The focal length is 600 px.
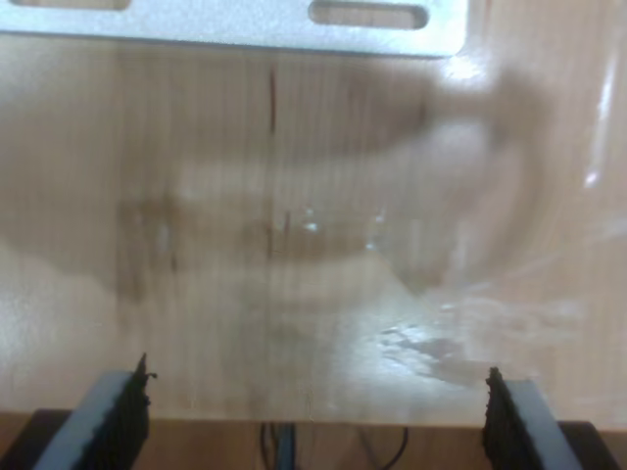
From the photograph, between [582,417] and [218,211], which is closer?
[218,211]

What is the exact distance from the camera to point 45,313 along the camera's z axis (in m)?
0.165

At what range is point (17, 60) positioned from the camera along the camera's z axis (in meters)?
0.148

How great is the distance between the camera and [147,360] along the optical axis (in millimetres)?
169

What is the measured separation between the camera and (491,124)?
160 millimetres

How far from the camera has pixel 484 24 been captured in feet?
0.505

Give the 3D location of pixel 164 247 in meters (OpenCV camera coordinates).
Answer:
(-0.042, 0.004, 0.162)

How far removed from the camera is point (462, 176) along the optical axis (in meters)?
0.162

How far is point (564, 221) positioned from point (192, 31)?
0.365ft

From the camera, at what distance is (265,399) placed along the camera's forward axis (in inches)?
6.83

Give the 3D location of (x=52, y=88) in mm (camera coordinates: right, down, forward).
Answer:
(-67, -36, 151)

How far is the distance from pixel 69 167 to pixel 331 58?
0.241 feet

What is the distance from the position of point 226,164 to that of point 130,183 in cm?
2.6

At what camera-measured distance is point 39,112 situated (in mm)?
152

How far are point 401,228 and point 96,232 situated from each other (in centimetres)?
8.2

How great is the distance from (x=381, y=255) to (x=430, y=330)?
27 millimetres

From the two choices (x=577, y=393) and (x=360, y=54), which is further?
(x=577, y=393)

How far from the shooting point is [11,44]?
5.80 inches

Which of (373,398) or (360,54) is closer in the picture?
(360,54)

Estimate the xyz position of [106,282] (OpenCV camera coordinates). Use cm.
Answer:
(-5.8, 1.3, 16.3)

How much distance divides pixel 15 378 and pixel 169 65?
98 mm
